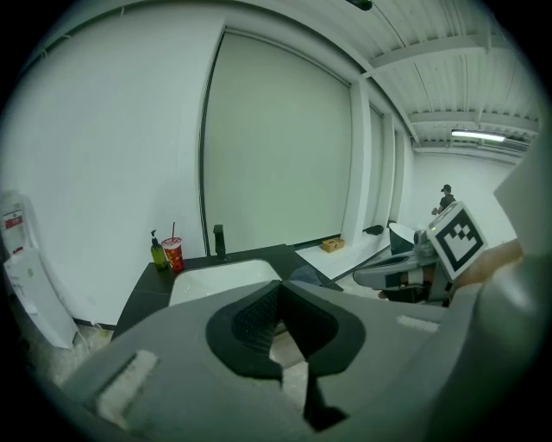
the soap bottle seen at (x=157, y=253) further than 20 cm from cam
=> yes
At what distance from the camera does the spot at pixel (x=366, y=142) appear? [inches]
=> Around 46 in.
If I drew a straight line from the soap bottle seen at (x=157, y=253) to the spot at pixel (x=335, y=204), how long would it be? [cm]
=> approx 153 cm
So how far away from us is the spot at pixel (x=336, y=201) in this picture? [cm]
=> I'd estimate 137 cm.
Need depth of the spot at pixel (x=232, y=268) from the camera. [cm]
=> Close to 58 cm.
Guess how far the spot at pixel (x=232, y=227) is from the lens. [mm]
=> Its depth is about 961 mm.
